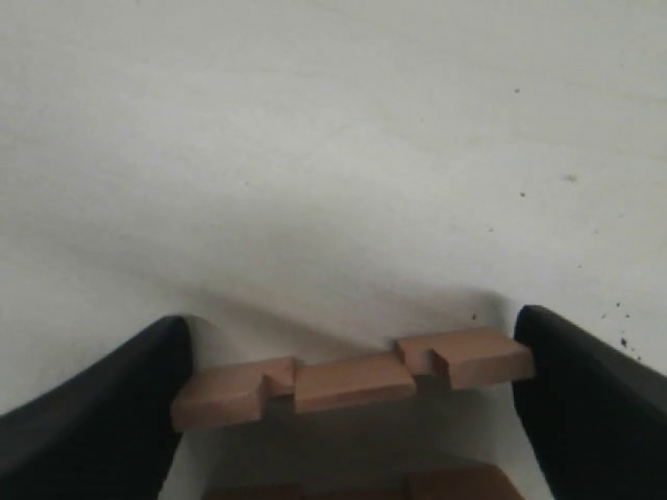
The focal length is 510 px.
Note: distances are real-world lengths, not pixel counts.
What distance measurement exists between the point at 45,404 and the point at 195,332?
0.049 m

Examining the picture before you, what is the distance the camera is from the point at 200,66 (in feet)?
0.411

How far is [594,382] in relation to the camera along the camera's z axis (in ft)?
0.282

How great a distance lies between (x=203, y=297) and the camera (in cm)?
12.6

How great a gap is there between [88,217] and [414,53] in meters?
0.089

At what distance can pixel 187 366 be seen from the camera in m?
0.117

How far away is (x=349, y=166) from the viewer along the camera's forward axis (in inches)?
5.02

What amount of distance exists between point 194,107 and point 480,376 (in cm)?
8.9

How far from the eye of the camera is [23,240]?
0.406 ft

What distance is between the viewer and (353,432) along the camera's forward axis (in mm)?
129

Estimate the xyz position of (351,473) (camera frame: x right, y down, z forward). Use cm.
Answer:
(0.5, 6.1, 12.9)

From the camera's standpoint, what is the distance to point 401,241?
12.9 cm

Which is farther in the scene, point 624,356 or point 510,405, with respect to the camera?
point 510,405

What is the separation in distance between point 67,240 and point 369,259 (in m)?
0.073

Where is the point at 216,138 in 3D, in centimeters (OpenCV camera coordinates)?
(-2.8, -2.2, 12.6)

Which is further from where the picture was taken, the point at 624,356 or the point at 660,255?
the point at 660,255

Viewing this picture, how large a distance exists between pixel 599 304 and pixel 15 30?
15.8 centimetres

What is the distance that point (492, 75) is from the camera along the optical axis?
0.129 metres

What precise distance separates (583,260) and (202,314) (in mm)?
96

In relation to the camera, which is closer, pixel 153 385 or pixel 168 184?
pixel 153 385

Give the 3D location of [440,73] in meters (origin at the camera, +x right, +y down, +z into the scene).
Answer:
(0.027, -0.039, 0.128)
